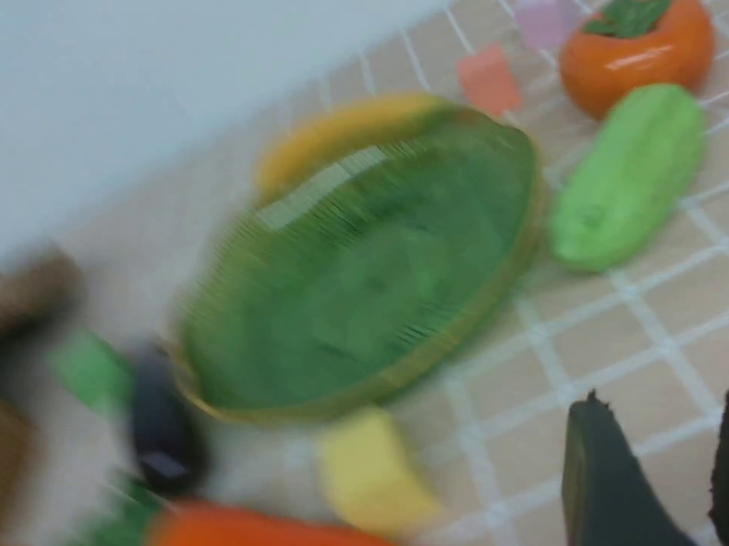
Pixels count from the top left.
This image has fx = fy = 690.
The distance between the lens and pixel x=673, y=374 is 26 cm.
Measured point to point, pixel x=128, y=80 and pixel x=384, y=259 are 40 cm apart.
The depth of pixel x=705, y=506 is 22 cm.
Of pixel x=384, y=259 and pixel x=128, y=80, the one farther from the camera is pixel x=128, y=80.
